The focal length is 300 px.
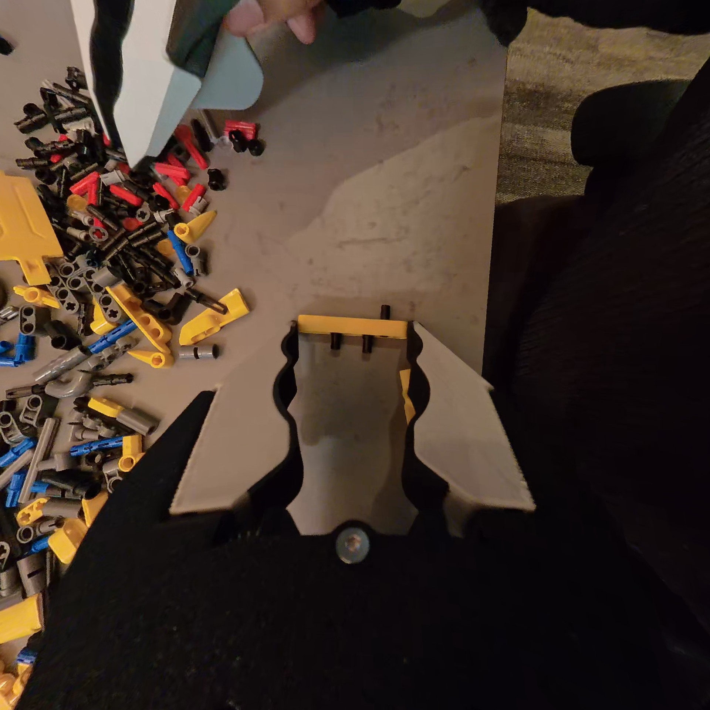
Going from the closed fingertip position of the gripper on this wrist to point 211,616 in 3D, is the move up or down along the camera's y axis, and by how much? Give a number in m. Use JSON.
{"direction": "down", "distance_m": 0.053}

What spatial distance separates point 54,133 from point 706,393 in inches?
12.93

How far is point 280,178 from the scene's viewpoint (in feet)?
0.54

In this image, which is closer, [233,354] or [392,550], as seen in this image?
[392,550]

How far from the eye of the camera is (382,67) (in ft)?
0.56

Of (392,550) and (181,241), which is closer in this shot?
(392,550)

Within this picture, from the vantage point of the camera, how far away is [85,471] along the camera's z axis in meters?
0.14

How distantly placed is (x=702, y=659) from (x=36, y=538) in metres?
0.37

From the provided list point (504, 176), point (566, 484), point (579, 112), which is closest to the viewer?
point (566, 484)

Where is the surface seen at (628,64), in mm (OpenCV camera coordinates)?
(929, -989, 1014)

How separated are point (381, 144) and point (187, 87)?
0.314 feet

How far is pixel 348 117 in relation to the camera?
0.17 metres

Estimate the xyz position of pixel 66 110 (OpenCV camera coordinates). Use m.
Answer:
(-0.148, -0.126, 0.153)

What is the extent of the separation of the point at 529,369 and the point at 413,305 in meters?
0.09

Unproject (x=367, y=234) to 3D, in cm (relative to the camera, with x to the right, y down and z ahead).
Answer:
(0.7, -6.5, 16.2)

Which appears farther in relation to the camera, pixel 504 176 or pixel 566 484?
pixel 504 176

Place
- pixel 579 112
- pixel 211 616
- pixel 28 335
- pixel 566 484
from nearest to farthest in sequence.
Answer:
pixel 211 616 → pixel 566 484 → pixel 28 335 → pixel 579 112

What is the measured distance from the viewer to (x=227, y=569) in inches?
1.91

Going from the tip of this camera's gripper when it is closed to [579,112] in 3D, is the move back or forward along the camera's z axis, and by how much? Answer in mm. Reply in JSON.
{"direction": "forward", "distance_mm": 129}

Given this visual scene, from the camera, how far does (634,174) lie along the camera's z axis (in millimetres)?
145

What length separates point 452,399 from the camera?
8.9 cm

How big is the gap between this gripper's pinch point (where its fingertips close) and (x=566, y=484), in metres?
0.11

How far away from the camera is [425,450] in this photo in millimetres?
73

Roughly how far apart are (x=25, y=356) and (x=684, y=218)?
300mm

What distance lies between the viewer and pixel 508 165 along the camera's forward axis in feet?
3.17

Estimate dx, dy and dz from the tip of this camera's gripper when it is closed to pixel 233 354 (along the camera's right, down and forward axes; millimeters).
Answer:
(-62, 14, 0)

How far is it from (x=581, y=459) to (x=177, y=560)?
186 millimetres
